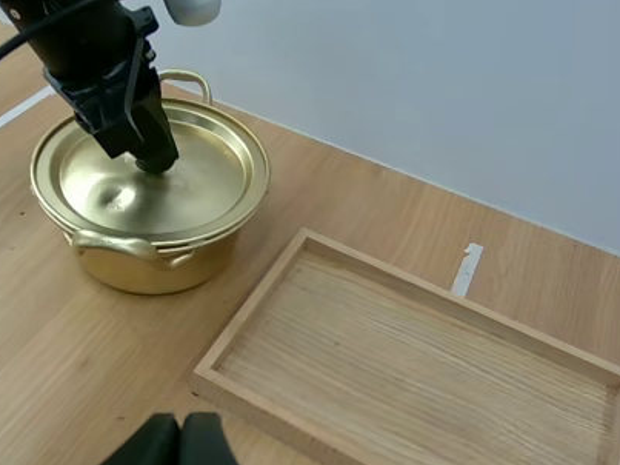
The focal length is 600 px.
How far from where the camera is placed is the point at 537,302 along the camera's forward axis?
1.602 feet

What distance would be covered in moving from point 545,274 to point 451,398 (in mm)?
169

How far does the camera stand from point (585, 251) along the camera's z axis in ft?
1.780

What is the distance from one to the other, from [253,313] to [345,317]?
0.070 m

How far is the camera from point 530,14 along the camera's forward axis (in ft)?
1.511

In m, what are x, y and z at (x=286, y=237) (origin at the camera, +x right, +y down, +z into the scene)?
(-0.020, 0.005, 0.498)

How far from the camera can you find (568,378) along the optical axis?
1.402ft

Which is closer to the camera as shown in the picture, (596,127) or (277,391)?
(277,391)

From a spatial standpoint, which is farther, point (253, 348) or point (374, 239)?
point (374, 239)

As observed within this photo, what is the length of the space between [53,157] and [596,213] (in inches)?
17.43

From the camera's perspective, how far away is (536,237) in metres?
0.545

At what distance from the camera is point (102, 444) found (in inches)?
13.51

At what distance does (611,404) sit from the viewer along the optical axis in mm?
416

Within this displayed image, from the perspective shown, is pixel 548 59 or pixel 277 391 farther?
pixel 548 59

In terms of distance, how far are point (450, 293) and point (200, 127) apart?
230 millimetres

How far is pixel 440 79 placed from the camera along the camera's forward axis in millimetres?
517

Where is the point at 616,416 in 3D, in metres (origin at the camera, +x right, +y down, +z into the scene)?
(0.202, 0.122, 0.405)
